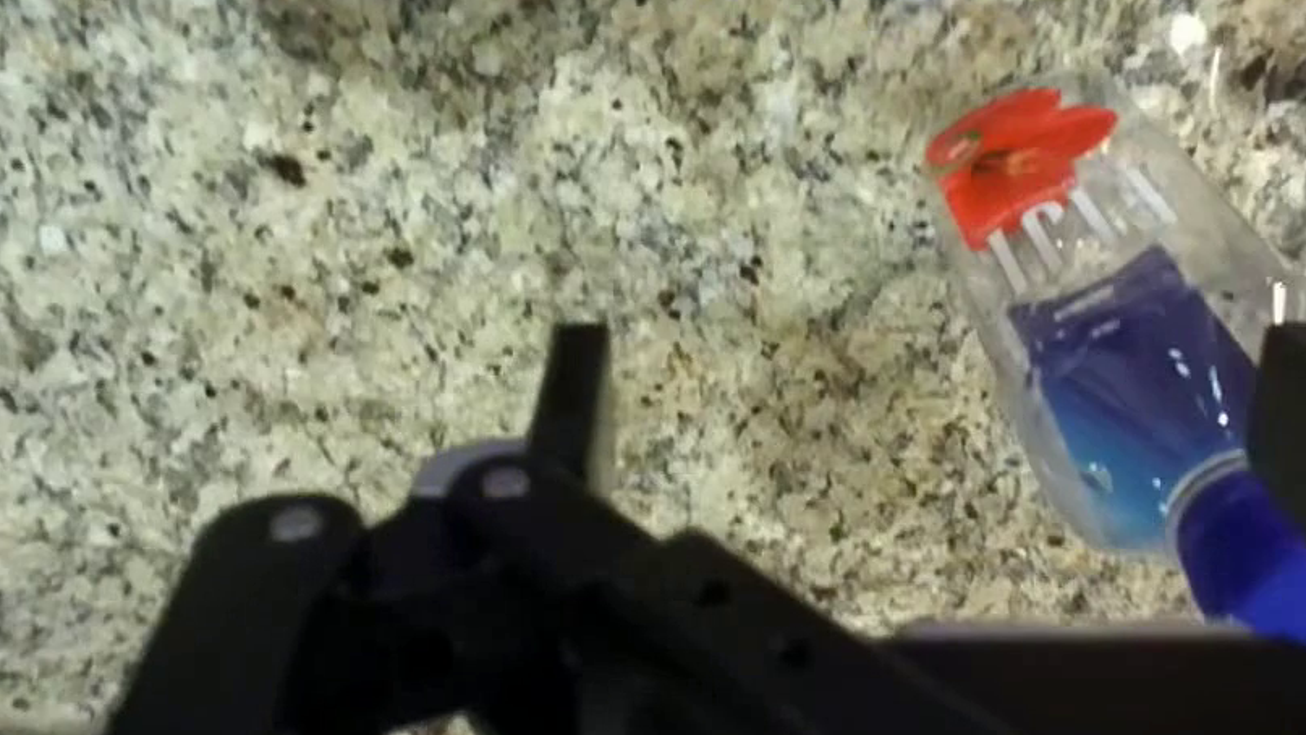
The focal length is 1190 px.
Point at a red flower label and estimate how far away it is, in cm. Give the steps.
Location: (1004, 156)
Endpoints: (944, 196), (1106, 108)
Size in the image = √((1106 − 944)² + (196 − 108)²) = 184 px
Actual size ≈ 4.6 cm
Distance = focal length × actual size / size in the image = 1190 × 4.6 / 184 = 29.8 cm
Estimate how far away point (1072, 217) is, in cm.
26.3
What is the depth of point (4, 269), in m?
0.360
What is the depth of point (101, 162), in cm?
34.4
